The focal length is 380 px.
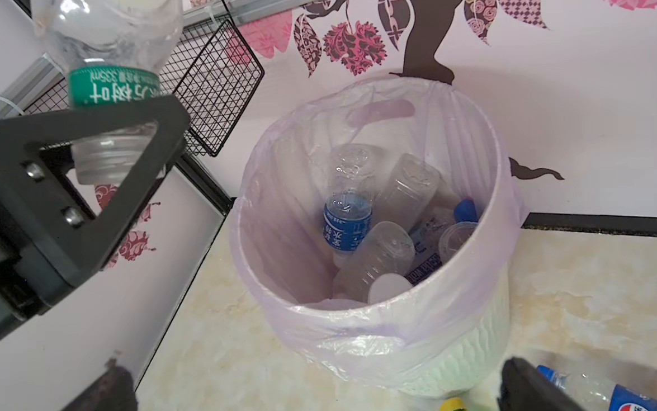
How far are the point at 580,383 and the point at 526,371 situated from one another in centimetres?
42.4

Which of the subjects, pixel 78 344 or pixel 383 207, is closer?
pixel 383 207

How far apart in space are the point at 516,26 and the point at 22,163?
451 mm

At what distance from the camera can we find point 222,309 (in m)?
0.737

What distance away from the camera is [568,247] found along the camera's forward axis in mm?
539

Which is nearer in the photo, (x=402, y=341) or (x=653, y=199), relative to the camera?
(x=402, y=341)

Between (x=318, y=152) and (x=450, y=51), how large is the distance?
0.656 feet

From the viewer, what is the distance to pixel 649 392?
0.431 meters

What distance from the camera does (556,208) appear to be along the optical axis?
0.589m

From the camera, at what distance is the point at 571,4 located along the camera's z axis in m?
0.370

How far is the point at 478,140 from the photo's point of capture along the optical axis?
365 millimetres

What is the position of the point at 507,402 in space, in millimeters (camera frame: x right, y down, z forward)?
(44, 45, 99)

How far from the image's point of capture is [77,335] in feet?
2.254

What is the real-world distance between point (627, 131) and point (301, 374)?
1.760 feet

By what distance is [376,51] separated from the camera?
484 millimetres

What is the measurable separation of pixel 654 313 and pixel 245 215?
482 mm

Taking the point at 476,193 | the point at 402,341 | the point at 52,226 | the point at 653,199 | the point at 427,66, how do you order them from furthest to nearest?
the point at 653,199
the point at 427,66
the point at 476,193
the point at 402,341
the point at 52,226

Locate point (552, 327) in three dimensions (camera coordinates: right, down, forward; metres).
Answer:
(0.279, 0.140, 0.497)

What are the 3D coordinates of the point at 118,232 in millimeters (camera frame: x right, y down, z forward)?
(-85, 10, 152)

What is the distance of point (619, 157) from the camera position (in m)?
0.494

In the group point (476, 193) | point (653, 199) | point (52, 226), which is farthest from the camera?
point (653, 199)

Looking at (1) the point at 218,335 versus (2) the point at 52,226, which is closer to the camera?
(2) the point at 52,226

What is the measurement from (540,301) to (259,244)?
0.379 m
